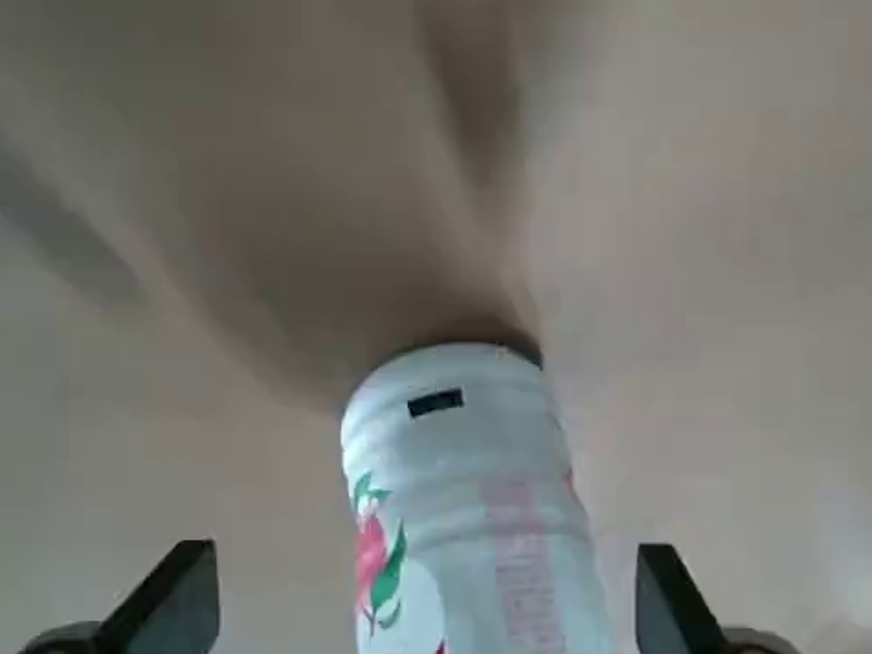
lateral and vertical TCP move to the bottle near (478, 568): Right 1.0 cm, down 0.4 cm
